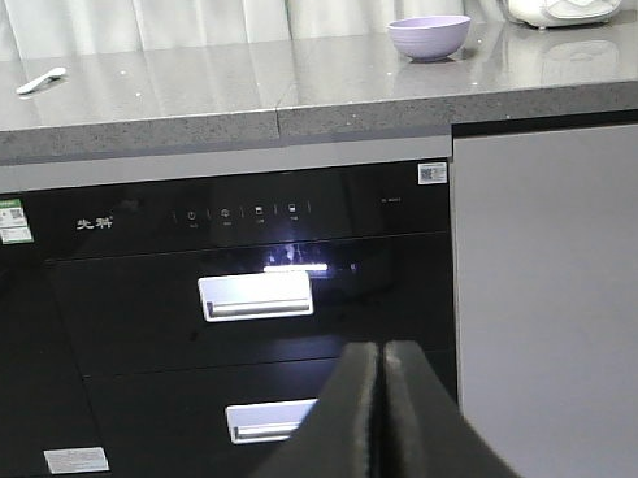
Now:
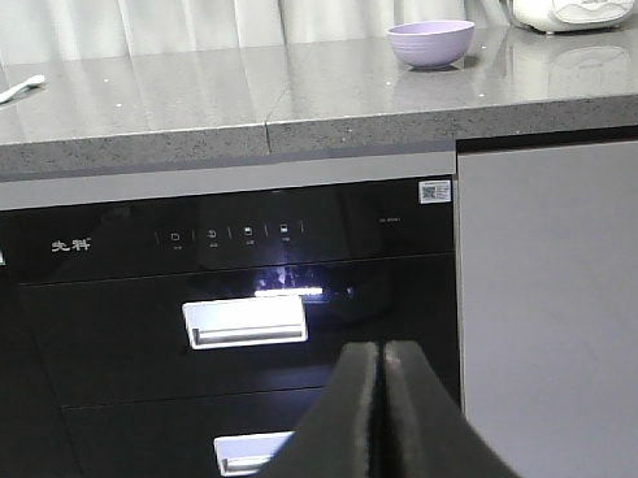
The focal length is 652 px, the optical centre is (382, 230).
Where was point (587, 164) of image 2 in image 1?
[573, 147]
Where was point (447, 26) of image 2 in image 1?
[445, 20]
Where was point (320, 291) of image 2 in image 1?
[325, 267]
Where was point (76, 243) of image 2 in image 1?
[99, 221]
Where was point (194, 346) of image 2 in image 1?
[208, 318]
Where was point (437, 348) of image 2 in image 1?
[434, 322]
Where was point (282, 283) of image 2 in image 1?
[290, 260]
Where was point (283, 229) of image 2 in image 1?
[292, 208]
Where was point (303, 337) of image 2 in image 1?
[310, 310]
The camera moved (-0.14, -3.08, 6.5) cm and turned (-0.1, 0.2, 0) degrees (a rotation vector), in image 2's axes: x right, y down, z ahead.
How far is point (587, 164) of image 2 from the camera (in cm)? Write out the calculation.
In image 1: (573, 147)
Lens distortion: small
With the camera's turn undone = (573, 147) rotated by (0.1, -0.2, 0) degrees = (571, 146)
Shift in y = 146 - 164 = -18 px
Pixels from centre = 146 - 230 = -84 px
Depth = (focal length * move down - pixels from centre * move ahead) / shift = (652 * (-3.08) - (-84) * 6.5) / (-18) = (-2008.16 - (-546)) / (-18) = -1462.16 / (-18) = 81.2 cm
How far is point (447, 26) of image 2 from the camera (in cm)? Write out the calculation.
In image 1: (445, 20)
Lens distortion: small
With the camera's turn undone = (445, 20) rotated by (0.1, -0.2, 0) degrees = (443, 19)
Shift in y = 19 - 26 = -7 px, too small to triangulate
Depth by eye: about 104.5 cm
